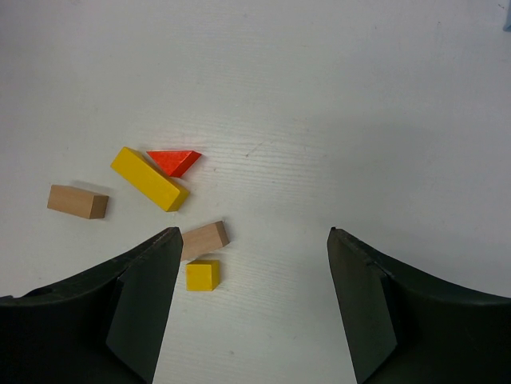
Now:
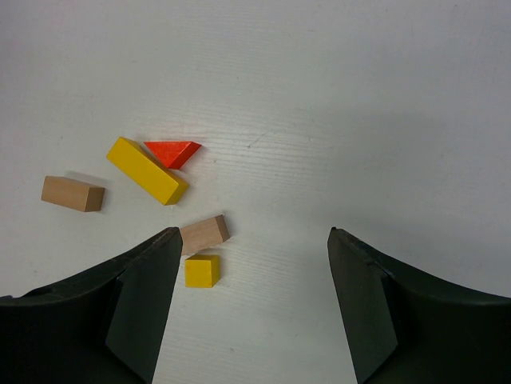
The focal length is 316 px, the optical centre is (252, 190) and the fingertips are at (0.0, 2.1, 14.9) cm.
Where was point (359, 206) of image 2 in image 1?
[353, 211]
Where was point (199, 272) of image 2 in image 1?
[200, 276]
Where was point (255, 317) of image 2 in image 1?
[254, 320]
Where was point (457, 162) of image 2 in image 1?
[445, 168]
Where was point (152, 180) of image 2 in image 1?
[155, 188]
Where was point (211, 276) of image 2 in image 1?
[212, 280]
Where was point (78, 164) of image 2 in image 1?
[83, 173]
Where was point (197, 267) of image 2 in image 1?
[198, 271]
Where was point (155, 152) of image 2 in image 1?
[157, 161]
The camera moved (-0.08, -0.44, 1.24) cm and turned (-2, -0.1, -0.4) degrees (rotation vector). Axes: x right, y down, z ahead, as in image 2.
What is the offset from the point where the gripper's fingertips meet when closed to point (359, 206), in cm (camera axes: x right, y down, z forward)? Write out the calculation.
Same point in image 1: (353, 211)
Lens distortion: small
Corrected for the turn = (353, 211) rotated by (2, 0.1, 0.4) degrees = (353, 201)
Disparity in x = 353 − 359 = -6 px, too small to triangulate
Depth by eye ≈ 28.1 cm
Right of the camera = (x − centre x) × depth ÷ focal length = (359 − 252) × 28.1 ÷ 316 = 9.5 cm
Down from the camera = (y − centre y) × depth ÷ focal length = (206 − 190) × 28.1 ÷ 316 = 1.4 cm
Offset = (right, down, depth) − fingertips = (9.5, 1.4, 28.1) − (0.0, 2.1, 14.9) = (9.5, -0.7, 13.2) cm
If I closed now, would that point be between the fingertips? no
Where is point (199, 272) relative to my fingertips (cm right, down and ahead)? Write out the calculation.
Same point in image 1: (200, 276)
Lens distortion: small
Corrected for the turn = (200, 276) rotated by (2, 0.1, 0.4) degrees = (200, 264)
Disparity in y = 264 − 272 = -8 px, too small to triangulate
Depth by eye ≈ 27.9 cm
Right of the camera = (x − centre x) × depth ÷ focal length = (199 − 252) × 27.9 ÷ 316 = -4.7 cm
Down from the camera = (y − centre y) × depth ÷ focal length = (272 − 190) × 27.9 ÷ 316 = 7.2 cm
Offset = (right, down, depth) − fingertips = (-4.7, 7.2, 27.9) − (0.0, 2.1, 14.9) = (-4.7, 5.1, 13.0) cm
If I closed now, would that point be between the fingertips? no
